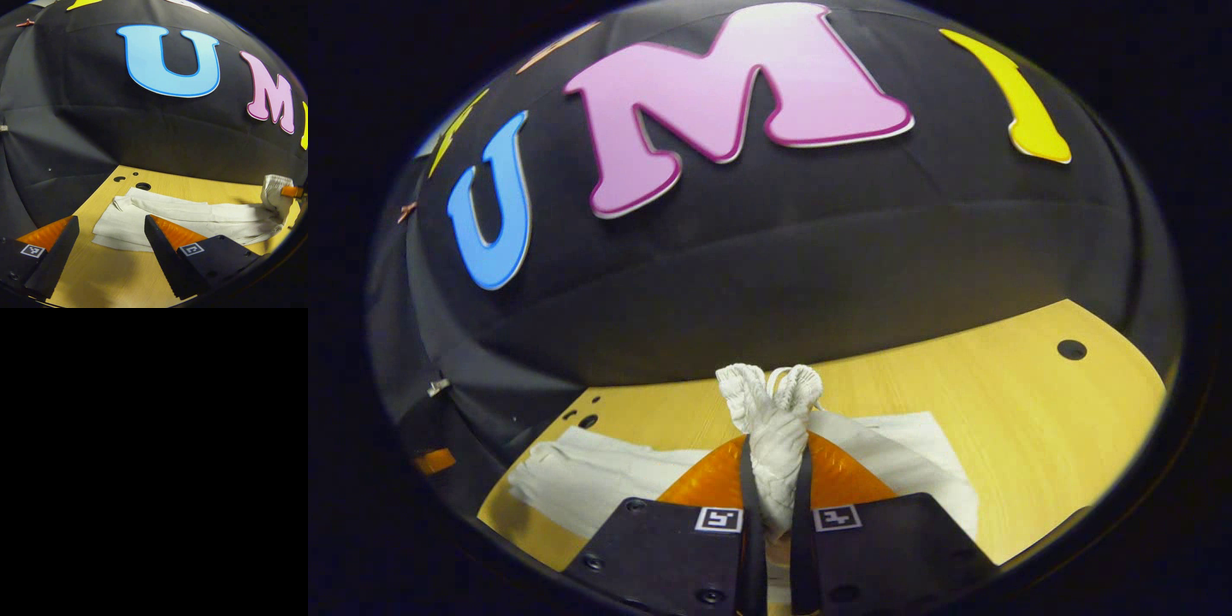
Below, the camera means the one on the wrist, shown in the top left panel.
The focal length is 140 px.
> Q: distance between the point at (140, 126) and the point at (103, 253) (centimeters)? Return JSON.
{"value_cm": 42.9}
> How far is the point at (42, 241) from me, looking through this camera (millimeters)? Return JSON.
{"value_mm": 59}
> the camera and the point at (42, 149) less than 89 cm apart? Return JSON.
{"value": true}
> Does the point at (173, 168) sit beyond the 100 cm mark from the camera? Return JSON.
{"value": false}
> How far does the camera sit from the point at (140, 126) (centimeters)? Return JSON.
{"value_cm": 46.3}
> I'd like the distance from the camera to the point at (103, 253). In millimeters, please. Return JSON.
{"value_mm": 193}
